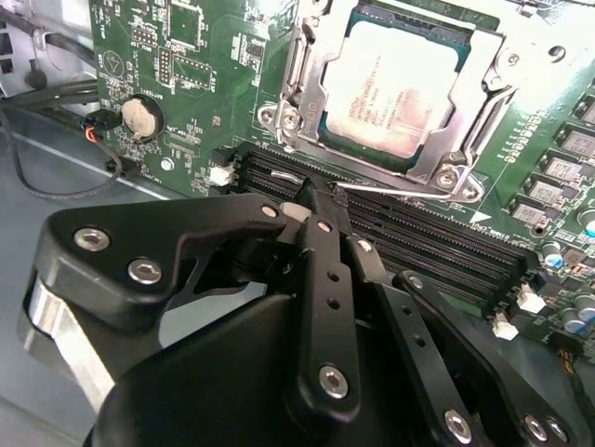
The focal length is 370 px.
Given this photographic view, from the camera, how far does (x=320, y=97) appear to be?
0.481 feet

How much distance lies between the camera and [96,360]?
0.061m

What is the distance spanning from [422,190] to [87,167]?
187 mm

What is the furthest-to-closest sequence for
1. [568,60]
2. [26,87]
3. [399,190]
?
1. [26,87]
2. [399,190]
3. [568,60]

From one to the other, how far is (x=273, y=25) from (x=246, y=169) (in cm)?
6.4

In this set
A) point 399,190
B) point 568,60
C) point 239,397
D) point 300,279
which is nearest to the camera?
point 239,397

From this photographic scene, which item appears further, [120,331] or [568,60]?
[568,60]

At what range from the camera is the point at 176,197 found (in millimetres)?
212

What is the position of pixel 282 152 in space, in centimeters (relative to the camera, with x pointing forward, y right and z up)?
(17.4, -0.6, 3.3)

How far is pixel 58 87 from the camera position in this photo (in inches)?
8.34

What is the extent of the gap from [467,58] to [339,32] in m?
0.045

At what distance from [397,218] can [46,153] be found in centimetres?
20.5

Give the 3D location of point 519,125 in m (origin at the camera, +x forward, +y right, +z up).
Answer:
(0.134, 0.082, 0.035)

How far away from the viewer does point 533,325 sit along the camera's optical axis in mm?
178

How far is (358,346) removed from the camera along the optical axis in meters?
0.084

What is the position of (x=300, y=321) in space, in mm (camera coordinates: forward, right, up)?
(75, 1, -20)

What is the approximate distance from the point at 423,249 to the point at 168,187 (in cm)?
14.4

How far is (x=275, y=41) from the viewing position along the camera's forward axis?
14.9 cm

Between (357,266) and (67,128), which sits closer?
(357,266)

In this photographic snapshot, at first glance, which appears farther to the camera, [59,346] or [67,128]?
[67,128]

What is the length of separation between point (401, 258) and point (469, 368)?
0.091 meters

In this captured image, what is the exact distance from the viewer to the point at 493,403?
82 mm

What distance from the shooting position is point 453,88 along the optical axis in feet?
0.424
